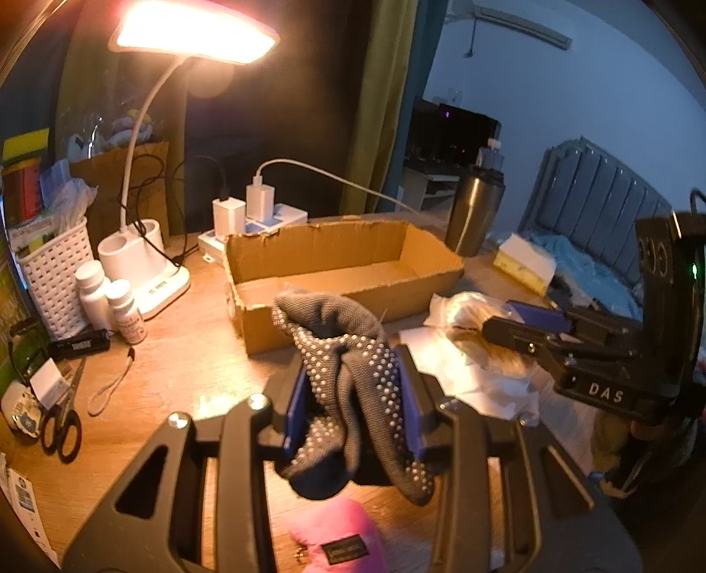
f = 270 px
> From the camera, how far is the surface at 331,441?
79 mm.
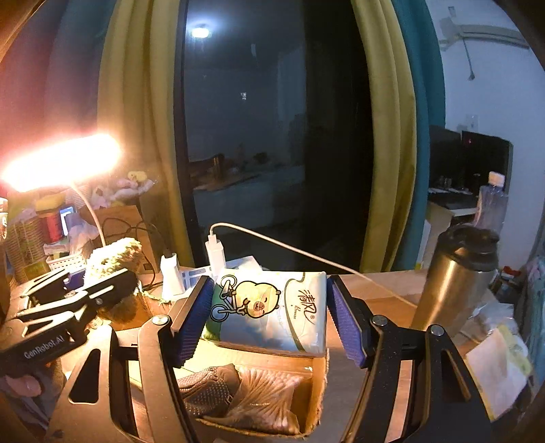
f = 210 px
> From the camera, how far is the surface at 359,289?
341 mm.
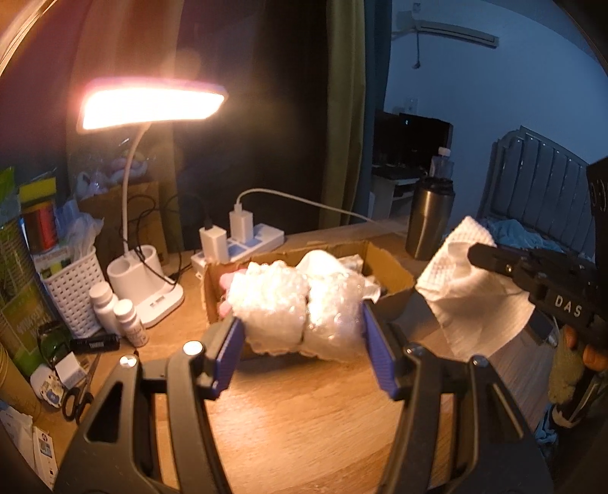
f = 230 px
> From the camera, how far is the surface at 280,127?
802 mm.
